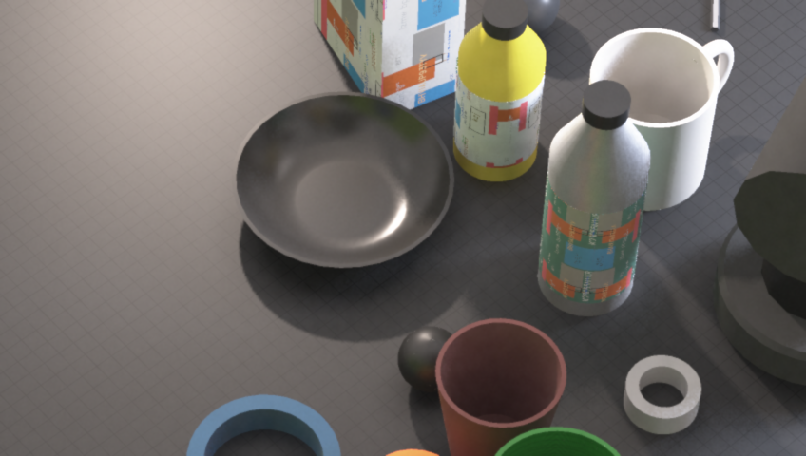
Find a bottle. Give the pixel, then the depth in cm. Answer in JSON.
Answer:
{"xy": [499, 94], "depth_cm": 192.7}

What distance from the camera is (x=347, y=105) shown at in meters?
2.01

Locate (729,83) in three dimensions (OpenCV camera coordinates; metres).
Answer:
(0.231, -0.103, 2.060)

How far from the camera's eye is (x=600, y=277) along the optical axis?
6.240 ft

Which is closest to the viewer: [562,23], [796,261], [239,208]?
[796,261]

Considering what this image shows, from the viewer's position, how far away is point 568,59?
2070 mm

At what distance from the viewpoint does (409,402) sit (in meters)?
1.89

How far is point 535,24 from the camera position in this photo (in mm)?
2055

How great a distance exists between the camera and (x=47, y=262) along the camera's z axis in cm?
195.4

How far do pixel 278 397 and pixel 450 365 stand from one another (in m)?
0.12

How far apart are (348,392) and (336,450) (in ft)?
0.21

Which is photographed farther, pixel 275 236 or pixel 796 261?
pixel 275 236

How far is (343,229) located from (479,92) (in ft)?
0.44

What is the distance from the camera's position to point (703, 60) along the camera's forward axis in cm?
195.9

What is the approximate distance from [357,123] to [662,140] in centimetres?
22.0

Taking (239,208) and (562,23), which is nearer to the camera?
(239,208)

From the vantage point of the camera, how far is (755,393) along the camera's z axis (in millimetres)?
1902

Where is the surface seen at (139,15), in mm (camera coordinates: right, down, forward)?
(-189, -152, 2086)
